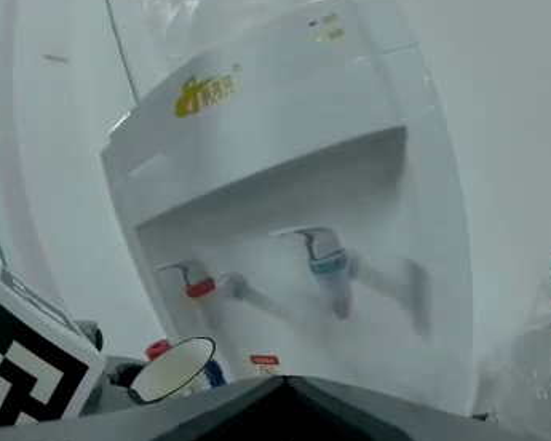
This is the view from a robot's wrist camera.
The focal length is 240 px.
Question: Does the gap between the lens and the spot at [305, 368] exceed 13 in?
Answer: nope

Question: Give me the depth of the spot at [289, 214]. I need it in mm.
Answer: about 198 mm

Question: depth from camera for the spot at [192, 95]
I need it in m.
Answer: about 0.173 m

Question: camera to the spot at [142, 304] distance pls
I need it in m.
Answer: about 0.615 m

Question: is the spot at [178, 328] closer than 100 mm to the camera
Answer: nope

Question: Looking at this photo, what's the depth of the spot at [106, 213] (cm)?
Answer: about 59.9 cm

